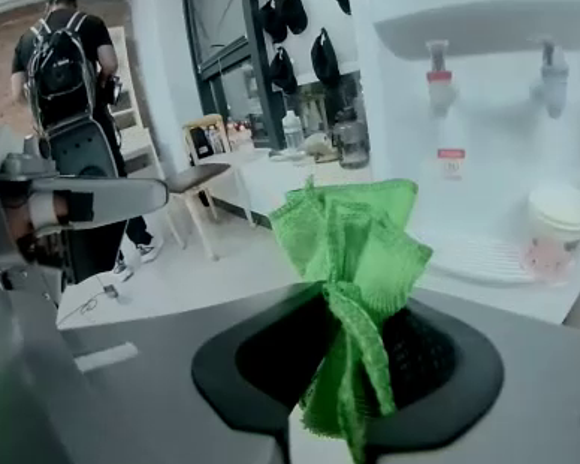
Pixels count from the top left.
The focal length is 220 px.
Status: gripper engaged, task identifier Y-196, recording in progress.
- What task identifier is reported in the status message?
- The reported task identifier is Y-196.
- Give the depth of the surface at (244, 107) relative to the camera. Report lengths in millimetres. Say it as you would aloud.
- One thousand five hundred thirteen millimetres.
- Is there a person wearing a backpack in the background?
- Yes, there is.
- The drip tray at (483, 250) closer than 100 millimetres to the lens?
- No.
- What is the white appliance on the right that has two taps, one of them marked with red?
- It is a water dispenser.
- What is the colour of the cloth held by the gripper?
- The cloth is bright green.
